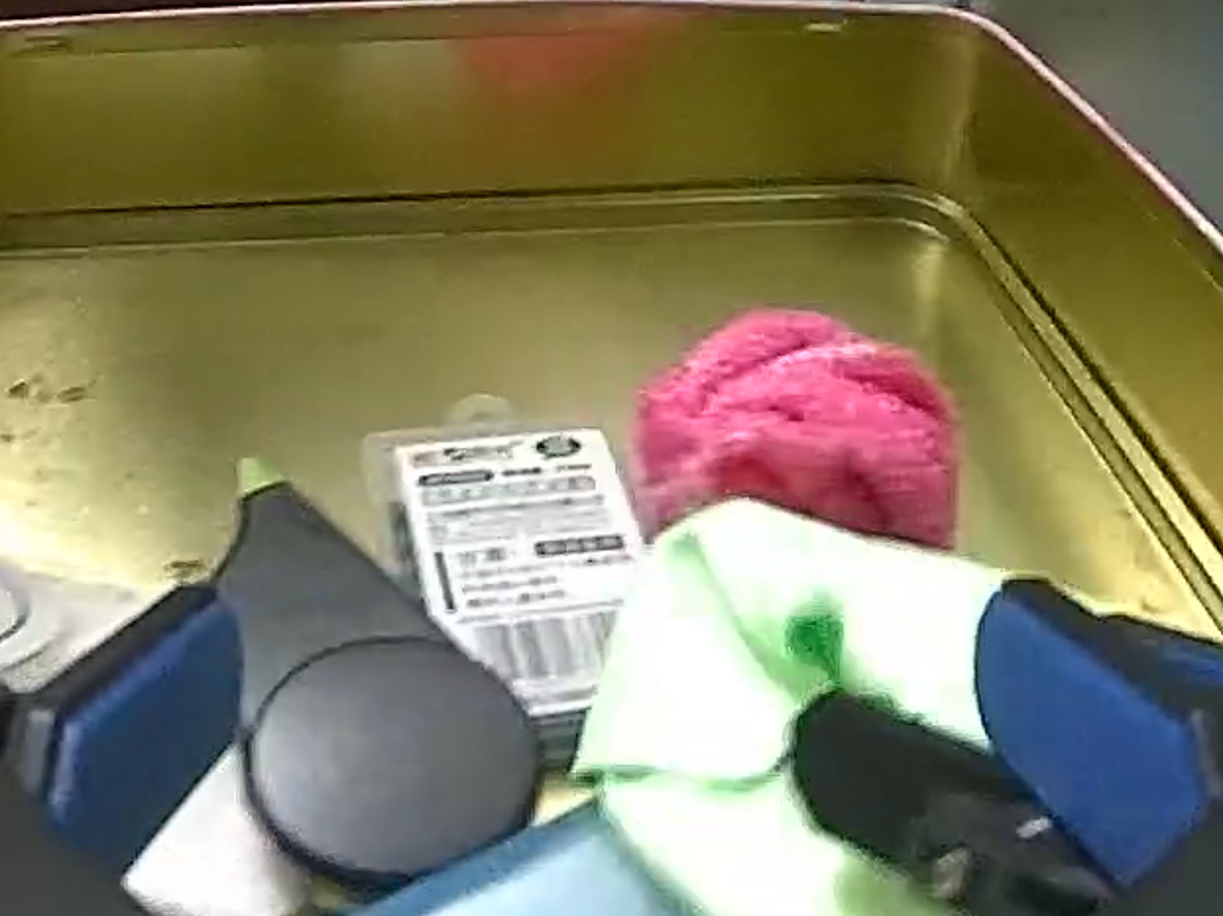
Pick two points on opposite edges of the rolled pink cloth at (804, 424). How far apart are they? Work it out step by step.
True size ≈ 6.4 cm
Edge pixels: (635, 413), (961, 436)
Apparent size = √((961 - 635)² + (436 - 413)²) = 327 px
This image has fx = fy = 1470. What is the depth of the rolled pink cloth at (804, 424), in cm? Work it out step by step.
Distance from the camera = focal length × true size / apparent size = 1470 × 6.4 / 327 = 28.8 cm
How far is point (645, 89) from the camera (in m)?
0.394
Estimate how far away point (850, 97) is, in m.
0.404
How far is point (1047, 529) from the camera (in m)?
0.315
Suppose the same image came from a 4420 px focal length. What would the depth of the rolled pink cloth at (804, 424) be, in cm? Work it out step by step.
Distance from the camera = focal length × true size / apparent size = 4420 × 6.4 / 327 = 86.5 cm
